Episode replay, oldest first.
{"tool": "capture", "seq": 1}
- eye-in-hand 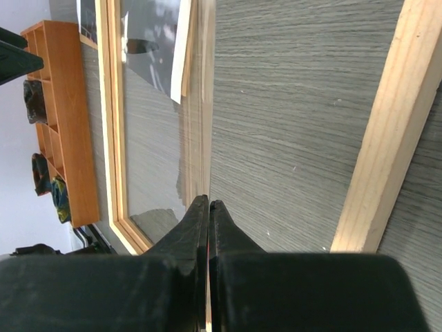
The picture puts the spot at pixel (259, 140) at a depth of 204 mm.
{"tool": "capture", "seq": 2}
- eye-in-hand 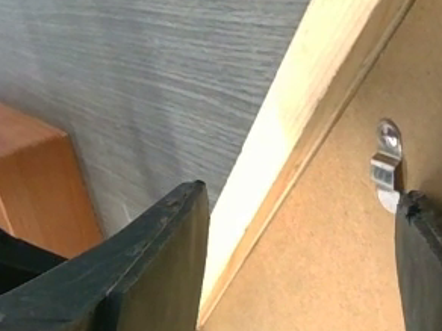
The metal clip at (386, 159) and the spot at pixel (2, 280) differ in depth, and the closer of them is the metal clip at (386, 159).
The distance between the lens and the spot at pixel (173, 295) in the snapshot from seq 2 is 117 mm.
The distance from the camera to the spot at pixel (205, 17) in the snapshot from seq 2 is 219 mm.
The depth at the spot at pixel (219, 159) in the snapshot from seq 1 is 243 mm.
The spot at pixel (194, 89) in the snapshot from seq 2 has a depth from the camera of 245 mm.
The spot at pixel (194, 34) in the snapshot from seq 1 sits 237 mm from the camera.
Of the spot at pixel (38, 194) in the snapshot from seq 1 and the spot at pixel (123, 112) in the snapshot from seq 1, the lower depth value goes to the spot at pixel (123, 112) in the snapshot from seq 1.
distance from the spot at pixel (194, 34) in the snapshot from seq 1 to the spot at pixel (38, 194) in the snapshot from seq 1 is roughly 597 mm
